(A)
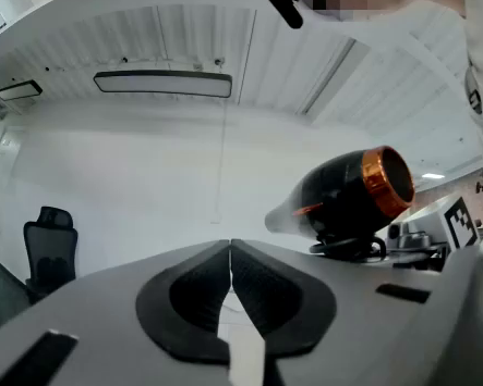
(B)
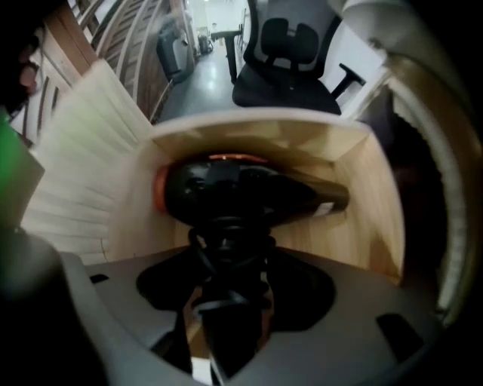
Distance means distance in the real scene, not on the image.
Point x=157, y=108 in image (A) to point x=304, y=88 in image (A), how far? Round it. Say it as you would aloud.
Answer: One hundred sixty centimetres.
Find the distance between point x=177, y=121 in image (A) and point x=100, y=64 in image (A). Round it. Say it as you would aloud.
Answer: One hundred four centimetres.
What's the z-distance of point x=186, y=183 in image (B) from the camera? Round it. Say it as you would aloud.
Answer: Ten centimetres.
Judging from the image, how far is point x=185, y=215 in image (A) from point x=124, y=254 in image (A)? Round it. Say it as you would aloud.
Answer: Sixty-three centimetres.
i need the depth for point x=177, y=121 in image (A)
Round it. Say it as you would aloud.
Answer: One hundred fifty-three centimetres.
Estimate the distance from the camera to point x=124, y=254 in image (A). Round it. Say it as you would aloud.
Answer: One hundred nineteen centimetres.
